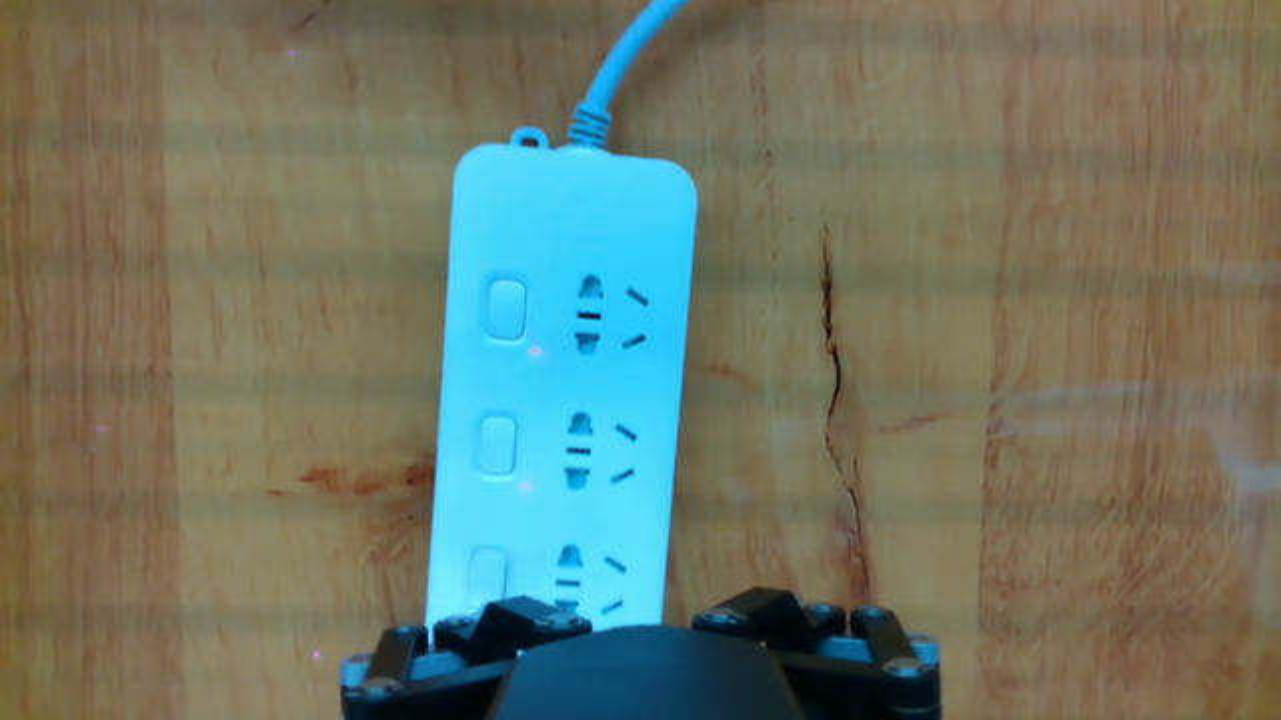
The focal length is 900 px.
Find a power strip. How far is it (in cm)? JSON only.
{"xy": [575, 217], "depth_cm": 27.2}
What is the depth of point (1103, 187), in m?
0.308
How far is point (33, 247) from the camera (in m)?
0.291
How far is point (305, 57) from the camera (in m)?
0.289
